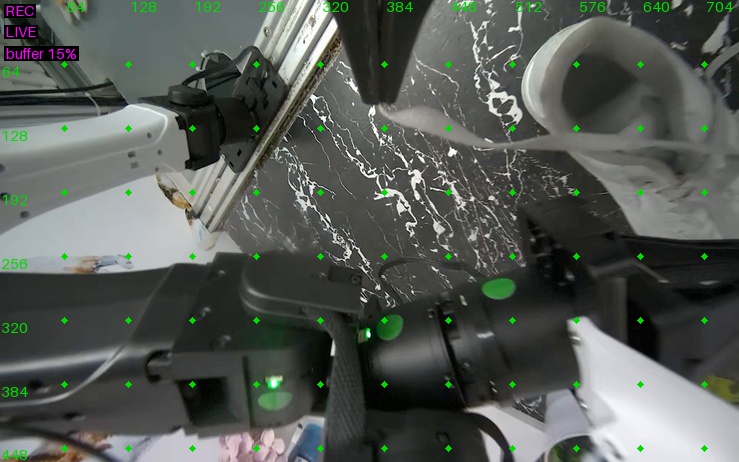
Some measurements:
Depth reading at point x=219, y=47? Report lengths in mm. Around 399 millimeters.
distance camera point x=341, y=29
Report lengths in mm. Around 62 millimeters.
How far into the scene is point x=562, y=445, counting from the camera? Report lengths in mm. Around 296 millimeters.
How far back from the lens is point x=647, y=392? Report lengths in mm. Around 76 millimeters.
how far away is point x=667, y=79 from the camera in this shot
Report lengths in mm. Around 169 millimeters.
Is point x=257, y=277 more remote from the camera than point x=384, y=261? No.
